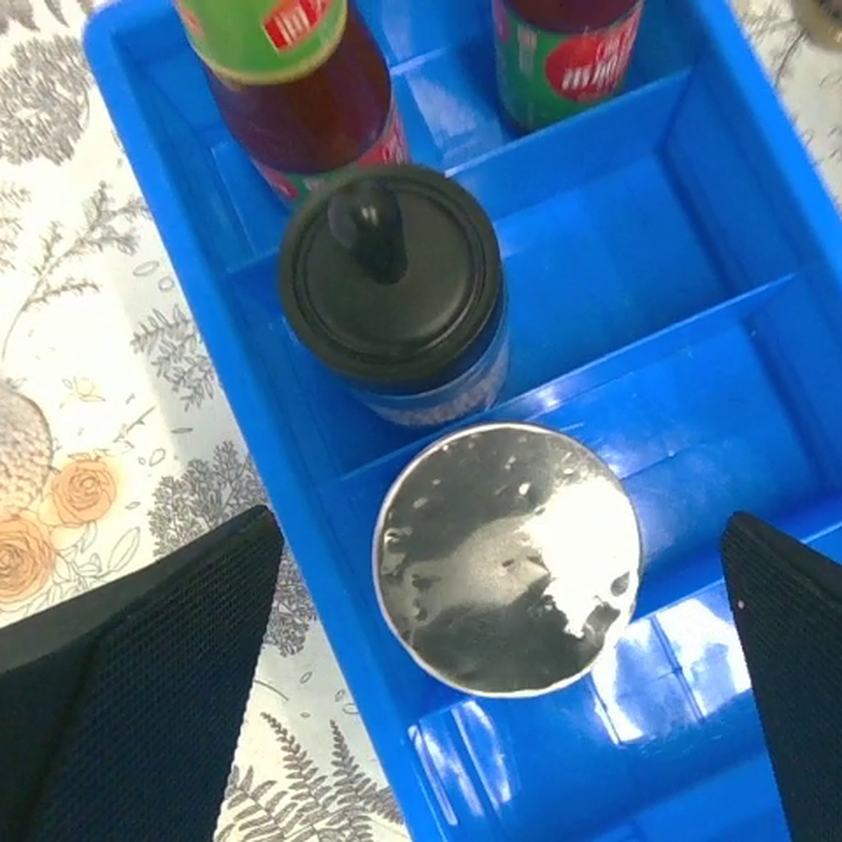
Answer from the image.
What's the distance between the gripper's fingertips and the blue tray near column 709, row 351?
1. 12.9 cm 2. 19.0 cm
2. 19.0 cm
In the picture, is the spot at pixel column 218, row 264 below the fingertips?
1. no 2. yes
1. no
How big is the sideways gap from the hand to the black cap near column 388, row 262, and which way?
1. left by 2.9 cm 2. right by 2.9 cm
1. left by 2.9 cm
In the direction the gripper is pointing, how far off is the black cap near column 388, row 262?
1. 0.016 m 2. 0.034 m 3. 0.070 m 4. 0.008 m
3. 0.070 m
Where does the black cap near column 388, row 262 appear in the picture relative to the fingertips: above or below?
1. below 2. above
2. above
